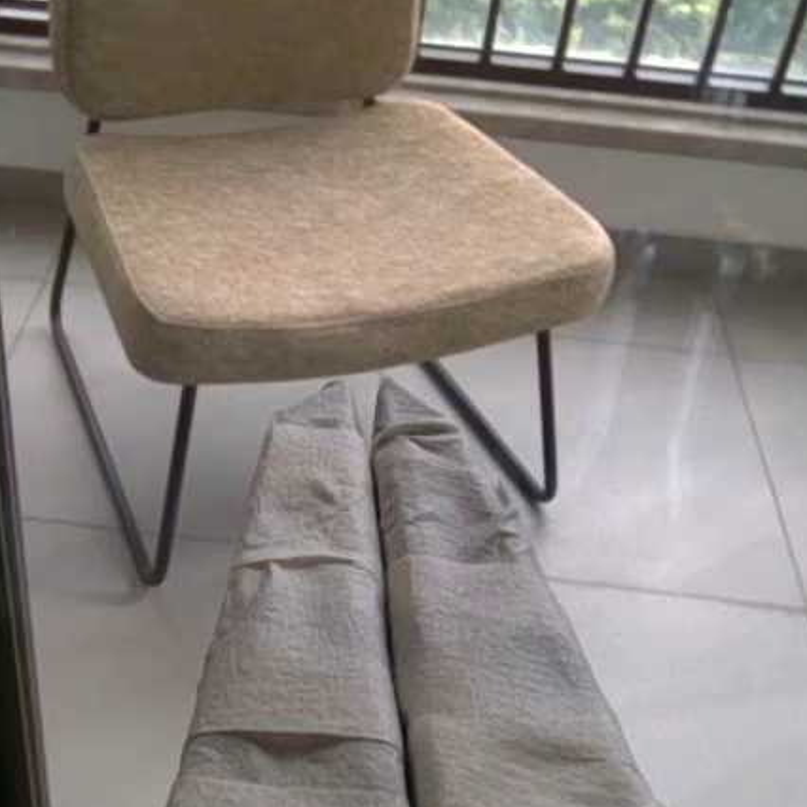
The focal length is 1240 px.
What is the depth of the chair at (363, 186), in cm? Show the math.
True size ≈ 65.4 cm
Endpoints: (66, 189), (556, 185)
Apparent size = √((556 − 66)² + (189 − 185)²) = 490 px
Depth = focal length × true size ÷ apparent size = 1240 × 65.4 ÷ 490 = 165.5 cm
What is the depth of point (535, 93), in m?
2.135
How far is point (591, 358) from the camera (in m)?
2.033
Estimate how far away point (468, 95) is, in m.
2.114
